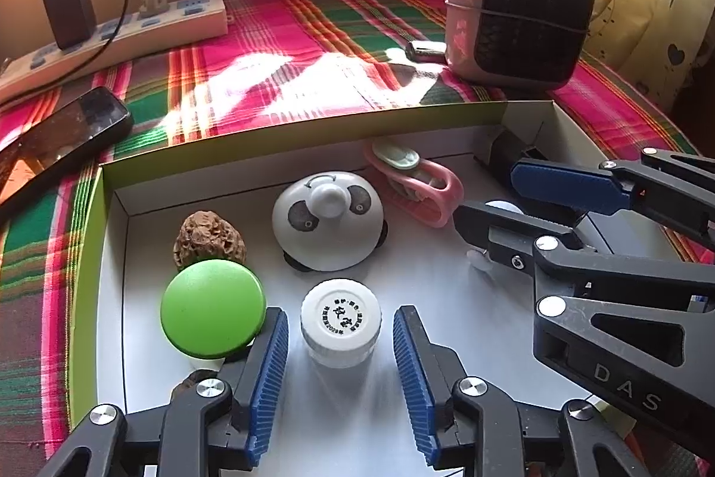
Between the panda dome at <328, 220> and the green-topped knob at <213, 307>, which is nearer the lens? the green-topped knob
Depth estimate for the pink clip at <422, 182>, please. ~15.2 cm
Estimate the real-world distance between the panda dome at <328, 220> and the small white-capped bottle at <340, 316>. ~4.0 cm
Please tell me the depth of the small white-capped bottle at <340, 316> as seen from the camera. ~11.6 cm
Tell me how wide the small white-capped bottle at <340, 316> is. ~2.6 cm
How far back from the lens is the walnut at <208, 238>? ~12.1 cm
